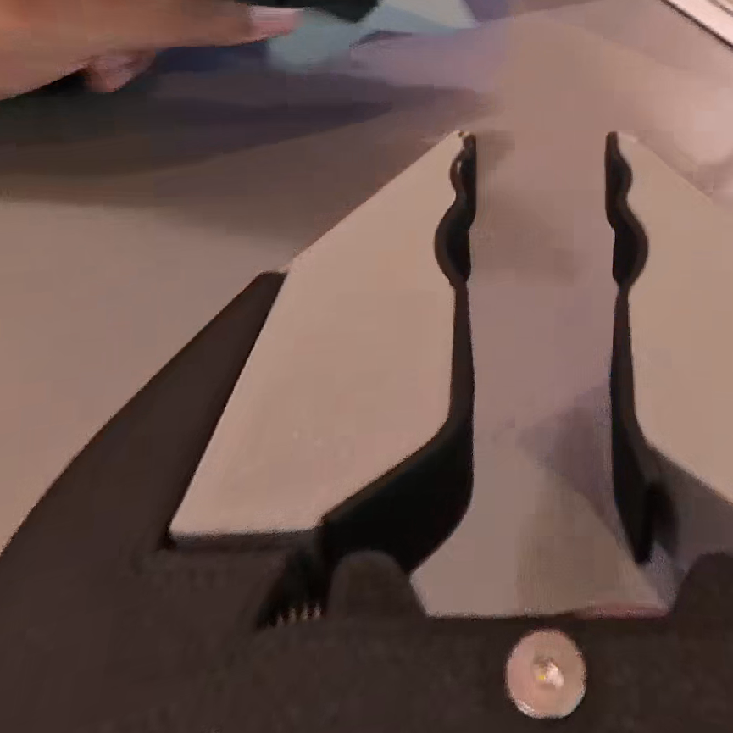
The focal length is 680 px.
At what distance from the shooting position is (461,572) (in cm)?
19.0

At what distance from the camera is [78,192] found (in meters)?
0.239

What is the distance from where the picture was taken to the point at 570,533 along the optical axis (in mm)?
198

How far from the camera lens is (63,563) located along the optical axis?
0.245 feet

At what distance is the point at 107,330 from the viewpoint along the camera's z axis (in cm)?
21.4

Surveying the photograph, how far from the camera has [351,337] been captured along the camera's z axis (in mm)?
88

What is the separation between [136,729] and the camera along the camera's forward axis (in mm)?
59

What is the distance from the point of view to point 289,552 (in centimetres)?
7.1
